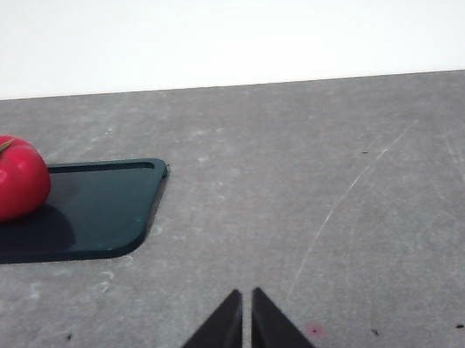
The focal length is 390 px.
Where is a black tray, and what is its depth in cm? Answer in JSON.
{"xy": [90, 218], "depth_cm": 36.2}
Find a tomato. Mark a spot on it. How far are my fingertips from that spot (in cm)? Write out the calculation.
Where the fingertips would meet: pixel (247, 301), depth ≈ 12.3 cm
Tomato: pixel (3, 178), depth ≈ 33.3 cm
Ahead = object depth - fingertip depth = 33.3 - 12.3 = 21.0 cm
Right of the fingertips ≈ -20.5 cm
Down from the fingertips ≈ -5.4 cm
Total distance = sqrt(ahead^2 + right^2 + down^2) = sqrt(21.0^2 + (-20.5)^2 + (-5.4)^2) = 29.8 cm
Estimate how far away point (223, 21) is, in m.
0.637
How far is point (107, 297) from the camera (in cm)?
28.6
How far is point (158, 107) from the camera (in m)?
0.620
